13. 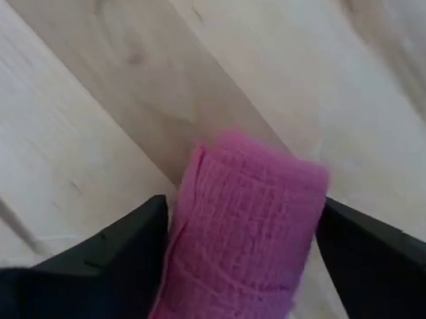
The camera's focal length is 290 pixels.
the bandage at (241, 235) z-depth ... 3 in
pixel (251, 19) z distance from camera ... 4 in
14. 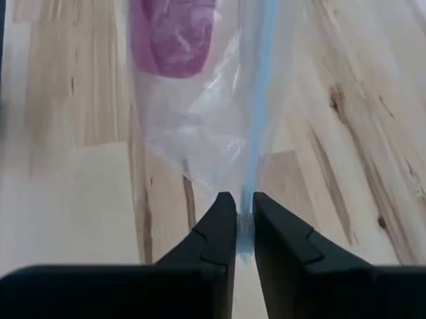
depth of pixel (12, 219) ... 8 in
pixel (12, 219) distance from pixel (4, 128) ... 3 in
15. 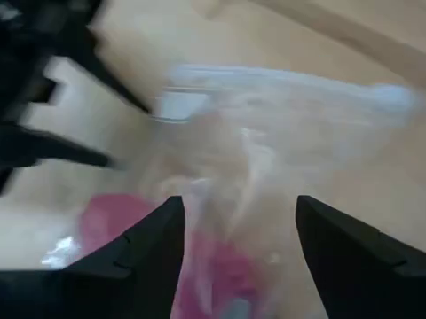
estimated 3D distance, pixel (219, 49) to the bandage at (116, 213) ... 5 in
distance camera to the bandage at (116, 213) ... 8 in
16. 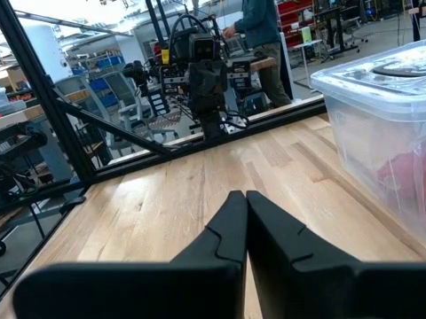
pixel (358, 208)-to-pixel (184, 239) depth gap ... 2 in
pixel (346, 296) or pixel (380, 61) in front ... pixel (346, 296)
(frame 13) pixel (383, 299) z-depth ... 3 in
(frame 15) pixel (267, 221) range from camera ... 6 in
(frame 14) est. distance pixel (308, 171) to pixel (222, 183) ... 3 in
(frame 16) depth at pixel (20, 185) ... 32 in
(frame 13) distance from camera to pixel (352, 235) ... 3 in
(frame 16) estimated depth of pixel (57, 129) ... 29 in
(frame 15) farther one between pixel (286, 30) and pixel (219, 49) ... pixel (219, 49)
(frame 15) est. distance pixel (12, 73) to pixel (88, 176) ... 4 in
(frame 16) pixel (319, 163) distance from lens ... 20 in
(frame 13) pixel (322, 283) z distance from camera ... 5 in
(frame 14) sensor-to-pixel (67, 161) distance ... 9 in
